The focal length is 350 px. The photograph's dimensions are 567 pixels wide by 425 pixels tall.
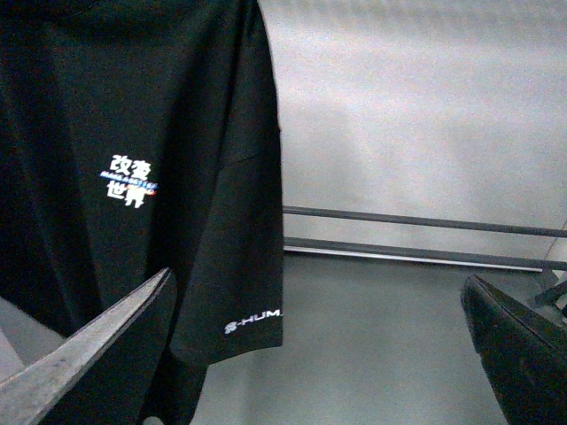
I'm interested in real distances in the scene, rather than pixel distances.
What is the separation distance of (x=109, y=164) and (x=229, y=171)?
0.454 ft

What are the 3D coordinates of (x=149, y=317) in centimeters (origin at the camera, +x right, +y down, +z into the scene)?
(-3.1, 2.3, 8.2)

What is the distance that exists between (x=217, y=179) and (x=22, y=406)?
8.87 inches

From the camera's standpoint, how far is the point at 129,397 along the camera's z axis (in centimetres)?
7.8

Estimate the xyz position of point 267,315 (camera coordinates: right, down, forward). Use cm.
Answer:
(-1.4, 9.2, 33.3)

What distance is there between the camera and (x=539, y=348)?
73mm

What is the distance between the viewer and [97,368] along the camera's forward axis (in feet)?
0.21

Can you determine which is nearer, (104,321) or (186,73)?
(104,321)

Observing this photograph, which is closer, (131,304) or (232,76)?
(131,304)

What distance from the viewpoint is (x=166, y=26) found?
9.55 inches

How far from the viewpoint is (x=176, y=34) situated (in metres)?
0.24

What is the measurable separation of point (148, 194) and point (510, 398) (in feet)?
0.98

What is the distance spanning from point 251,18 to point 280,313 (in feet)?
0.81

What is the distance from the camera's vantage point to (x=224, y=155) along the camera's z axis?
261 mm

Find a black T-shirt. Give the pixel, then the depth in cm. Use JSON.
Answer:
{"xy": [142, 177], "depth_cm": 31.2}

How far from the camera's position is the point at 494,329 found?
86 mm

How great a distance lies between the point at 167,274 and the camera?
0.10m

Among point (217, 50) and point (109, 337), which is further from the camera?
point (217, 50)
